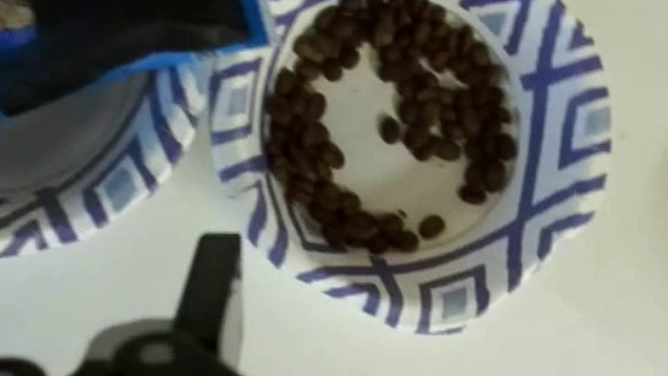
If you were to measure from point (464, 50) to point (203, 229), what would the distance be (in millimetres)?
122

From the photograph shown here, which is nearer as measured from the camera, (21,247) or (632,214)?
(21,247)

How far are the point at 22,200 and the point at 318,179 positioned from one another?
0.105 meters

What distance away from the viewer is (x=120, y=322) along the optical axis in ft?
1.034

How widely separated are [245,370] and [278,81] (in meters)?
0.107

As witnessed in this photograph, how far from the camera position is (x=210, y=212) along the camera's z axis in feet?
1.067

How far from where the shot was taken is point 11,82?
280 millimetres

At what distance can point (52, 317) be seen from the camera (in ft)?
1.013

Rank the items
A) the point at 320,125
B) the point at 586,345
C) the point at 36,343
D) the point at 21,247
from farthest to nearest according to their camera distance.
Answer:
the point at 586,345
the point at 320,125
the point at 36,343
the point at 21,247

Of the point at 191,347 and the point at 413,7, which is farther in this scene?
the point at 413,7

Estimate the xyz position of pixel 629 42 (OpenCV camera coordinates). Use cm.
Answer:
(12.4, -6.1, 37.5)

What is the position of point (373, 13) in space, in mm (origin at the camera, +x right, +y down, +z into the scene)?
(15, -66, 337)

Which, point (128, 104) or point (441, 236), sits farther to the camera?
point (441, 236)

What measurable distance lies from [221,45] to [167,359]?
18.2 cm

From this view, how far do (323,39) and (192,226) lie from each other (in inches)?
3.35

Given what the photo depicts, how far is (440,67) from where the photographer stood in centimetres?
34.5

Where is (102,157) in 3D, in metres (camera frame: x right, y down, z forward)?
(-0.079, -0.010, 0.300)

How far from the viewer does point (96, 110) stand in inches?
12.22

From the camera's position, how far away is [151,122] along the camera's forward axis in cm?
29.1

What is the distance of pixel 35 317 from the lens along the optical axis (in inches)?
12.10

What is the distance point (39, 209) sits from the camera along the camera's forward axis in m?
0.284

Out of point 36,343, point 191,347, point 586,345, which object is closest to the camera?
point 191,347
